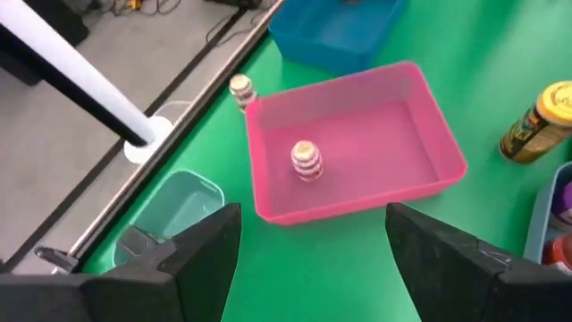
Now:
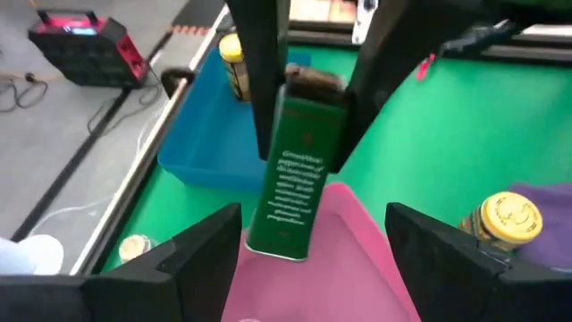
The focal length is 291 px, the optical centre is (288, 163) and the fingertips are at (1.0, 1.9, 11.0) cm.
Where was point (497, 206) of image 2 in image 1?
[554, 91]
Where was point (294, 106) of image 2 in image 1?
out of view
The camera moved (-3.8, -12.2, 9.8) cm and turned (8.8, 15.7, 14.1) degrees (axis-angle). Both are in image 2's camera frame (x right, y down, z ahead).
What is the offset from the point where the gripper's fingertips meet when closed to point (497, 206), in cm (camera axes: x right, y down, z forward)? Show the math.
In image 1: (554, 91)
Lens distortion: small
Corrected for the turn = (554, 91) rotated by (-8.8, -15.7, -14.1) degrees = (415, 103)
Shift in y = 103 - 206 = -103 px
Pixels from centre = 103 - 163 = -60 px
Depth = (focal length × move down - pixels from centre × move ahead) / shift = (291 × (-12.2) - (-60) × 9.8) / (-103) = (-3550.2 - (-588)) / (-103) = -2962.2 / (-103) = 28.8 cm
Right of the camera ≈ 21.0 cm
Down from the camera ≈ 4.2 cm
From the fingertips = (right, down, depth) - fingertips = (21.0, 4.2, 28.8) - (1.0, 1.9, 11.0) = (20.0, 2.3, 17.8) cm
If I closed now, would that point be between the fingertips? no
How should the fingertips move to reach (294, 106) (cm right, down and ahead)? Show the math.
In image 1: out of view, so can't triangulate
Depth by eye ≈ 10.7 cm
Right of the camera = (x - centre x) × depth / focal length = (294 - 288) × 10.7 / 291 = 0.2 cm
Down from the camera = (y - centre y) × depth / focal length = (106 - 163) × 10.7 / 291 = -2.1 cm
From the fingertips = (right, down, depth) - fingertips = (0.2, -2.1, 10.7) - (1.0, 1.9, 11.0) = (-0.8, -4.0, -0.3) cm
If I closed now, would that point be between the fingertips? no
